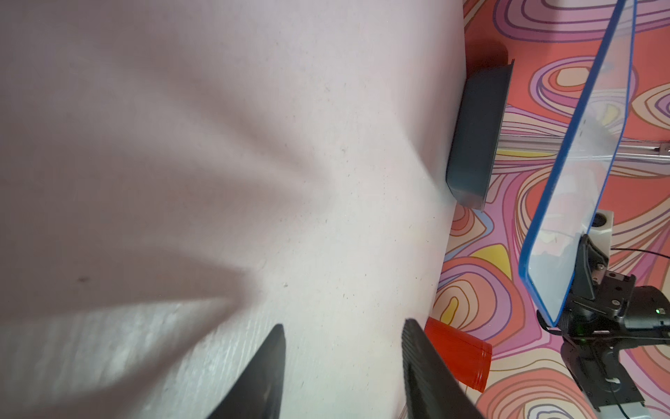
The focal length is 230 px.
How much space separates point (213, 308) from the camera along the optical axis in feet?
0.289

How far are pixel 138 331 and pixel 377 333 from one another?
0.819 feet

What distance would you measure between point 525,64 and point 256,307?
0.610 metres

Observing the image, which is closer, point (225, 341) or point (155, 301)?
point (155, 301)

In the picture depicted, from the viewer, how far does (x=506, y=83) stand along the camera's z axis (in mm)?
403

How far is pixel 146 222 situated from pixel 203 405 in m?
0.075

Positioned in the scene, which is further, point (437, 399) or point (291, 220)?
point (291, 220)

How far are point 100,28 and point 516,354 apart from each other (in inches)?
35.39

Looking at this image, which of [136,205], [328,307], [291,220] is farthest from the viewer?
[328,307]

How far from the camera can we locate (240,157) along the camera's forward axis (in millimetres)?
85

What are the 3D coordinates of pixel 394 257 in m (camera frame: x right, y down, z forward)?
(0.066, 0.055, 0.268)

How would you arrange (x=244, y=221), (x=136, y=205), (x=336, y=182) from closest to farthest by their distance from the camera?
(x=136, y=205) < (x=244, y=221) < (x=336, y=182)

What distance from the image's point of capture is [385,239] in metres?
0.228

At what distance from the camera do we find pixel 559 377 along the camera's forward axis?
588mm

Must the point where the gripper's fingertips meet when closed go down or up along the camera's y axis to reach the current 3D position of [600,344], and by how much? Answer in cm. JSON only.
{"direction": "down", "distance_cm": 14.1}

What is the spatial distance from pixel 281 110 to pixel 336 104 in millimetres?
38

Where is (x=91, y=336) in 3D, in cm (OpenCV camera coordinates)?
(-6.3, 3.1, 6.0)

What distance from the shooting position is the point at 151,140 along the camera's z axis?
0.203 ft

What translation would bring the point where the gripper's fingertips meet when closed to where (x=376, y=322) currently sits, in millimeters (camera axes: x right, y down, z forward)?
(43, 69, 161)

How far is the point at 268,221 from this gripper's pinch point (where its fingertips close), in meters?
0.054

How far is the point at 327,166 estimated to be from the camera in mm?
128

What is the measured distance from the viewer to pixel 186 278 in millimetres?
78

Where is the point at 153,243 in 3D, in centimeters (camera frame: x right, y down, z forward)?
(-5.3, 1.0, 6.8)

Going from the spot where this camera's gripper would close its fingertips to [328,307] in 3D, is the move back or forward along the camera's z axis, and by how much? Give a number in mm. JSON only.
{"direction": "forward", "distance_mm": 65}

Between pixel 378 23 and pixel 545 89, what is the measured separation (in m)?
0.569

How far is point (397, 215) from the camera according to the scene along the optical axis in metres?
0.247

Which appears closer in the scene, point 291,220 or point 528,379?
point 291,220
